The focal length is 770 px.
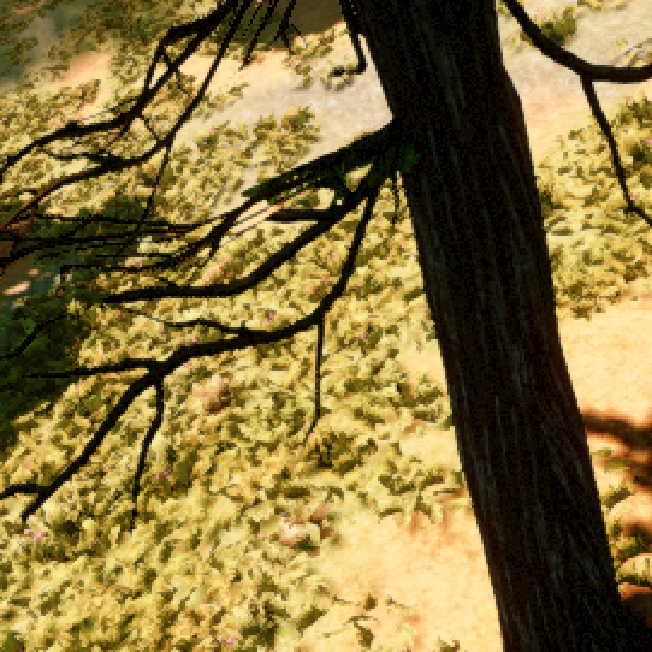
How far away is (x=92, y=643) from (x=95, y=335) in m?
4.90

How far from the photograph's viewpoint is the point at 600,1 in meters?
11.8

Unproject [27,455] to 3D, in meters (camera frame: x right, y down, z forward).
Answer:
(-3.43, 1.48, 8.74)

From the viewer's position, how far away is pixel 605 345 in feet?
24.7

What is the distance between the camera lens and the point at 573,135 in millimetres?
10617

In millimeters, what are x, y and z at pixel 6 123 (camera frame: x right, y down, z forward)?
(-7206, -4543, 17063)

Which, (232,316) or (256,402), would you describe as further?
(232,316)

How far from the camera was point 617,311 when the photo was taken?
25.8ft

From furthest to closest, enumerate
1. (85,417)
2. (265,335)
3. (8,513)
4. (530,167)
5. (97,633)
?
1. (85,417)
2. (8,513)
3. (97,633)
4. (530,167)
5. (265,335)

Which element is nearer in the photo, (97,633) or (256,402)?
(97,633)

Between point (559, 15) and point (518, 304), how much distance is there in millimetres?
10405

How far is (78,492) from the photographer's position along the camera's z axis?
312 inches

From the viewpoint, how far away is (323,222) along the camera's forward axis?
97.8 inches

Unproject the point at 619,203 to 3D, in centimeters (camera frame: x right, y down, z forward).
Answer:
(338, -142, 899)

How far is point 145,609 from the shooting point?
6.32m

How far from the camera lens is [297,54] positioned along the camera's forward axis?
14.1 meters

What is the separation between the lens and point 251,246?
1140 centimetres

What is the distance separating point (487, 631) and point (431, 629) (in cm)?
39

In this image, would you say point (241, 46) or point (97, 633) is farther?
point (241, 46)

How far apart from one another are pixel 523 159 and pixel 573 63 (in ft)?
3.39

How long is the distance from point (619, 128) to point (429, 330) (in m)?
4.24

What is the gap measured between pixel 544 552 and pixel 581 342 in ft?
13.8

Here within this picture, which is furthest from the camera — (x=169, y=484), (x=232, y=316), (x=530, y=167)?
(x=232, y=316)
